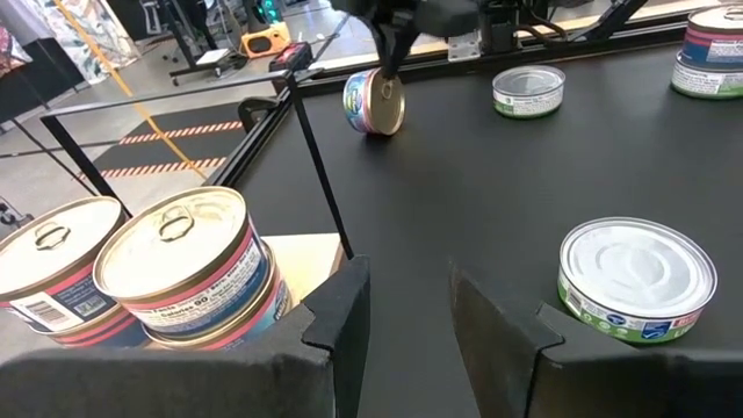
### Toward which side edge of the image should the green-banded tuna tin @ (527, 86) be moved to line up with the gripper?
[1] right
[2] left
2

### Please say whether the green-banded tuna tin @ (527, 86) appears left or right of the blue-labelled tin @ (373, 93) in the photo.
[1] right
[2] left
1

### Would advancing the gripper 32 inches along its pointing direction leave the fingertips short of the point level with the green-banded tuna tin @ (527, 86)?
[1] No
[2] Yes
1

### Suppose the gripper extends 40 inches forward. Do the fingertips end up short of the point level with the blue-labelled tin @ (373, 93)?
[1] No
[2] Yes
1

